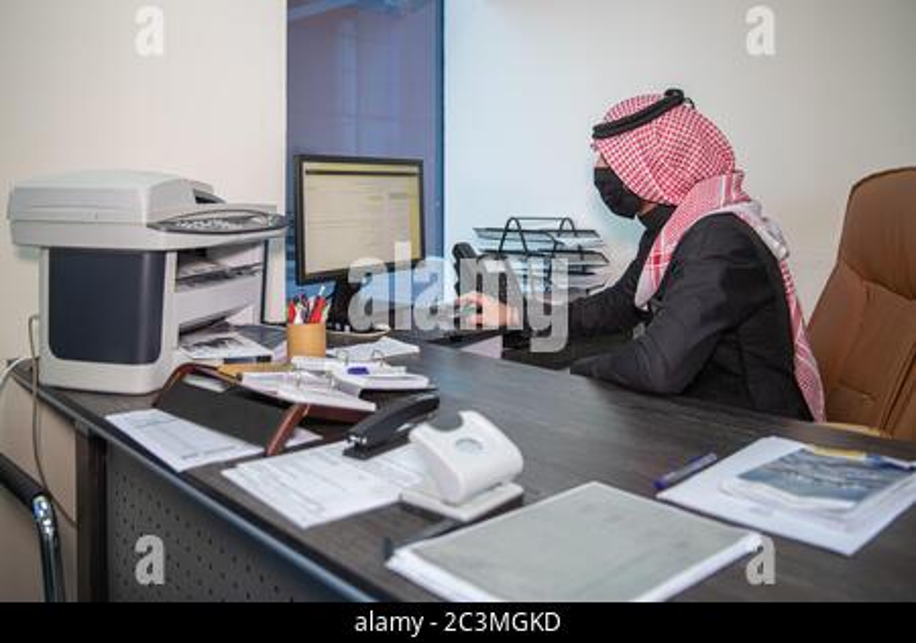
What's the actual width across the computer monitor at pixel [355, 218]?
(a) 0.8 feet
(b) 1.3 feet
Answer: b
i wonder if the white printer at pixel [137, 271] is wider than 3 feet
(a) No
(b) Yes
Answer: a
How far is the white printer at pixel [137, 271] from where the picture was taken?
(a) 6.7 feet
(b) 23.7 feet
(c) 15.6 feet
(d) 10.2 feet
Answer: a
I'm trying to tell which is farther from the camera, the man wearing face mask at pixel [693, 273] or the computer monitor at pixel [355, 218].
(a) the man wearing face mask
(b) the computer monitor
Answer: b
